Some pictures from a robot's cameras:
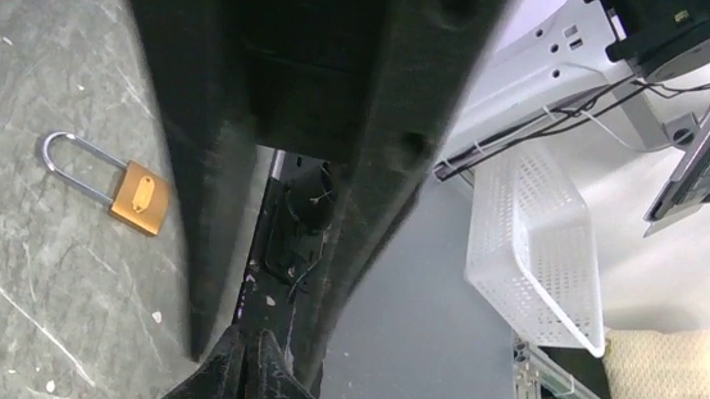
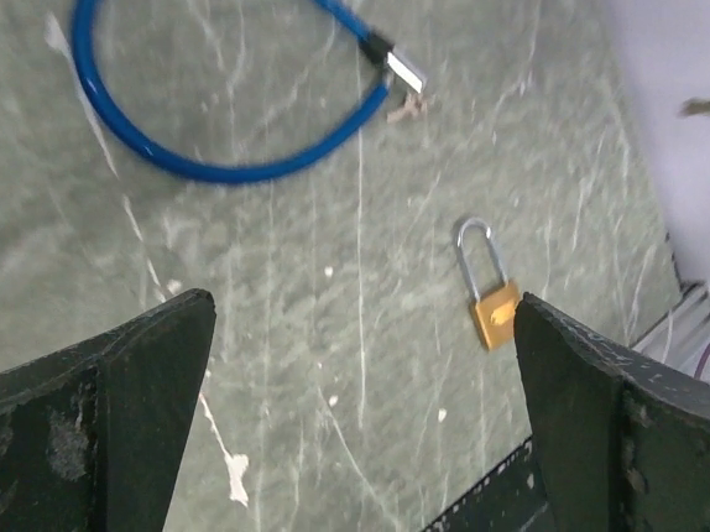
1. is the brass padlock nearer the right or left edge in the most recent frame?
Right.
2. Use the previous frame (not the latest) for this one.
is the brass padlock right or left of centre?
Left.
